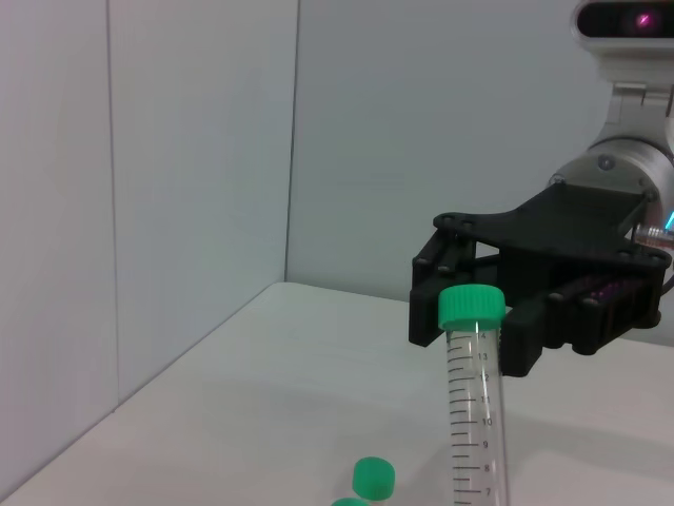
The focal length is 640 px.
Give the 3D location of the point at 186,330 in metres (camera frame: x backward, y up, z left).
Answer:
(-0.658, -0.077, 0.146)

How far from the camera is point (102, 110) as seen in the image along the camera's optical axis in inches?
18.52

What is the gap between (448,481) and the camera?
19.61 inches

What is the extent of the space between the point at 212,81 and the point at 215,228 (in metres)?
0.150

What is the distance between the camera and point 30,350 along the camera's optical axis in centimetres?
44.3

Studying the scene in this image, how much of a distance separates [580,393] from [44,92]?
55.1 cm

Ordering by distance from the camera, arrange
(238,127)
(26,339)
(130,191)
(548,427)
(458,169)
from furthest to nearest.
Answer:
1. (458,169)
2. (238,127)
3. (548,427)
4. (130,191)
5. (26,339)

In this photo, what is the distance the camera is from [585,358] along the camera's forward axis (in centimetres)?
73.0

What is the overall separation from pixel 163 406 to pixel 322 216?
0.377 m

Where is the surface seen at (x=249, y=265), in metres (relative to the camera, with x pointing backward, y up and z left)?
(-0.782, -0.012, 0.099)

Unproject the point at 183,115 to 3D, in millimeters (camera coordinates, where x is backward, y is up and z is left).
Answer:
(-578, 126, 131)

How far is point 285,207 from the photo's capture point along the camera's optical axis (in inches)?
34.02

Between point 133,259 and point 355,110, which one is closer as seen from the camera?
point 133,259

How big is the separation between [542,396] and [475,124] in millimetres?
331

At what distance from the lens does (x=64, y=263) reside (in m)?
0.460

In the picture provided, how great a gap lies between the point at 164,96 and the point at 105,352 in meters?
0.218

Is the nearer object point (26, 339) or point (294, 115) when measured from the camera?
point (26, 339)

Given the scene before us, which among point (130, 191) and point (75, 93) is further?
point (130, 191)

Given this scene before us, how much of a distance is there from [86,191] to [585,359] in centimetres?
55.4

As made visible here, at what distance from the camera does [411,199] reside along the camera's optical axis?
0.827 metres

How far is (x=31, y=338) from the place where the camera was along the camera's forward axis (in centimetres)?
44.2

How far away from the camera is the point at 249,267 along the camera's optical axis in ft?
2.569

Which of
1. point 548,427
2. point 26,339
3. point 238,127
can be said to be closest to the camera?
point 26,339
